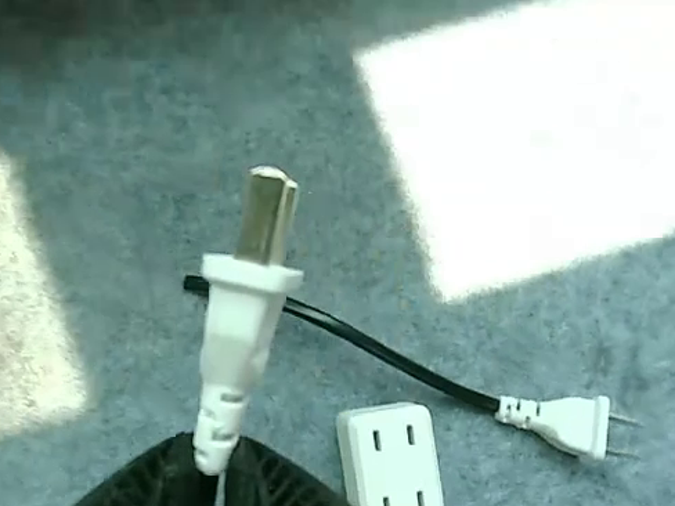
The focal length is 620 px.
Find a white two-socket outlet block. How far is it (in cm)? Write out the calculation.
Location: (387, 443)
Endpoints: (346, 488), (439, 474)
Span in pixels = sqrt((439 - 346)**2 + (488 - 474)**2) = 94 px
Actual span ~ 3.2 cm
Distance = focal length * actual span / span in pixels = 620 * 3.2 / 94 = 21.1 cm
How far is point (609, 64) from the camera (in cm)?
25.8
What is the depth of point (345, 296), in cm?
23.5
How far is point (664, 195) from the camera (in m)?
0.255
